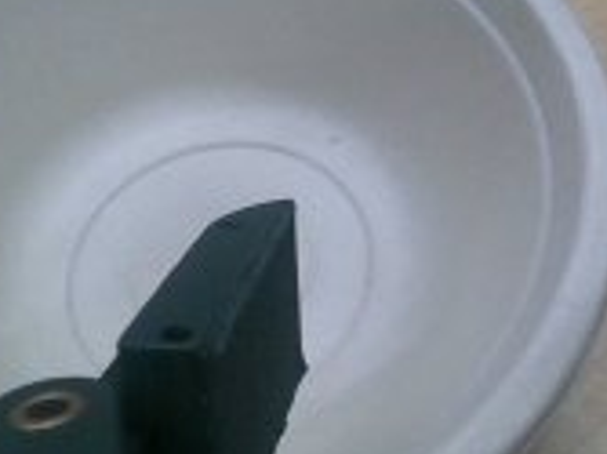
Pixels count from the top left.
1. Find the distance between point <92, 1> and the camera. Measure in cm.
16.3 cm
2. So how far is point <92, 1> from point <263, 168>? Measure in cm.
4.7 cm
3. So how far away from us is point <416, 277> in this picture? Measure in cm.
14.9 cm
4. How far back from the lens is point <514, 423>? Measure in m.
0.097 m
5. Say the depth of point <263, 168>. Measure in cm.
16.9 cm
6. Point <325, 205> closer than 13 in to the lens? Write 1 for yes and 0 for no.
1
